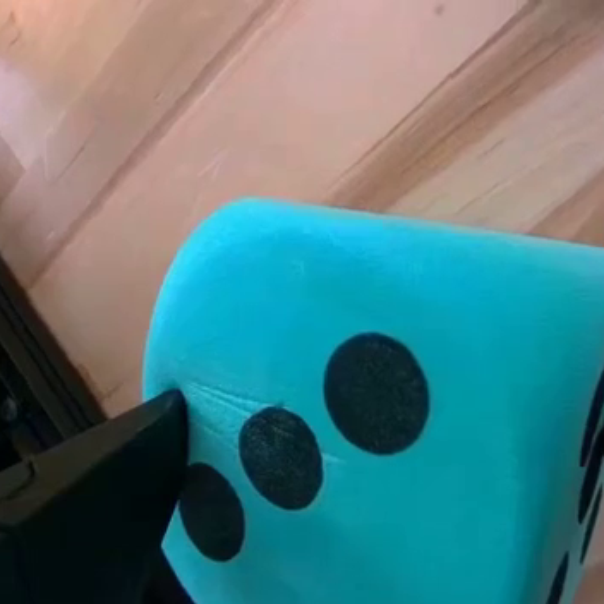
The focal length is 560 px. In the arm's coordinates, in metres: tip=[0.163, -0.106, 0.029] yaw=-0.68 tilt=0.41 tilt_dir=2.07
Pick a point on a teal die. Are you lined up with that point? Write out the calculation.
Teal die: at (392, 428)
Spot straight below the gripper: (397, 410)
Gap right in the image ≈ 0.008 m
Gap up in the image ≈ 0.009 m (measured parallel to the ground, though from here the point appears below the landing spot)
Image right, in the arm's axes = (cos(yaw), sin(yaw)) = (cos(-0.68), sin(-0.68)) = (0.778, -0.629)
Image up, in the arm's axes = (-sin(yaw), cos(yaw)) = (0.629, 0.778)
Move = gap right · image right + gap up · image up = 0.008 · (0.778, -0.629) + 0.009 · (0.629, 0.778) = (0.012, 0.002) m
Goal = tip + move = (0.163, -0.106) + (0.012, 0.002) = (0.175, -0.104) m
Length of the move = √(0.012² + 0.002²) = 0.012 m
Lined up (within 0.02 m)? 0.012 < 0.02, so yes
